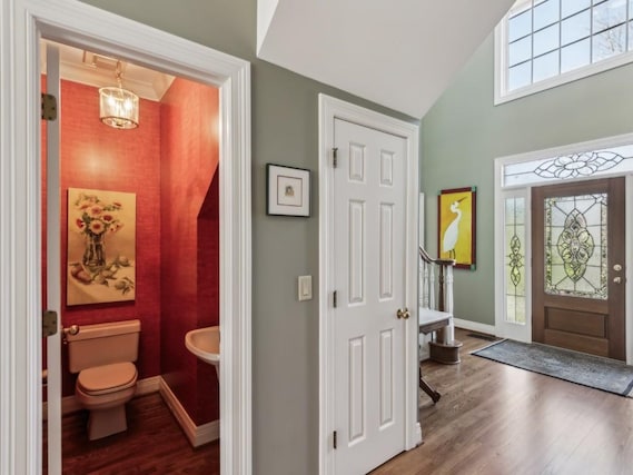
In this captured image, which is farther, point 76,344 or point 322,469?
point 76,344

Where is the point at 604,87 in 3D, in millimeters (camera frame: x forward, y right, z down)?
(3773, 3339, -1738)

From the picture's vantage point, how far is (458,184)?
206 inches

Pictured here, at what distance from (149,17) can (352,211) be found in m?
1.20

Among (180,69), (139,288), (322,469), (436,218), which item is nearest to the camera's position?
(180,69)

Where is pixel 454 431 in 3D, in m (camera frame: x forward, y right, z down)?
(2.41, 1.01, 1.41)

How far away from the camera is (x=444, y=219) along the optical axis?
5431 millimetres

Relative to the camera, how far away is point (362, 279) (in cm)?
191

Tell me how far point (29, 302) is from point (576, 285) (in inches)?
197

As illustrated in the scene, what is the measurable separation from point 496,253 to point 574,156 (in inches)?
60.0

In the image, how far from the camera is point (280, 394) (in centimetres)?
160

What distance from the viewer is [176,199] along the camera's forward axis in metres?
2.78

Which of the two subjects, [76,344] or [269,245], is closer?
[269,245]

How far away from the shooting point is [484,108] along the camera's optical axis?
4.95m

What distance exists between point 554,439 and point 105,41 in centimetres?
332

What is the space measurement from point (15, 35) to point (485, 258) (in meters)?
5.20

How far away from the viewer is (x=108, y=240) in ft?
9.47

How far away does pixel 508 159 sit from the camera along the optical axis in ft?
15.1

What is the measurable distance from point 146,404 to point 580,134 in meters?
5.40

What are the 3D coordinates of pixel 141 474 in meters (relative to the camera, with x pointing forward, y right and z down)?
(2.06, -1.04, 1.41)

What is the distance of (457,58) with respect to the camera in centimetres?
182

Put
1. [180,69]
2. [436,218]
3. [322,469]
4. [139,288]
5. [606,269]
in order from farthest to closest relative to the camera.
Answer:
1. [436,218]
2. [606,269]
3. [139,288]
4. [322,469]
5. [180,69]

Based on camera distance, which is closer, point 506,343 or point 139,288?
point 139,288
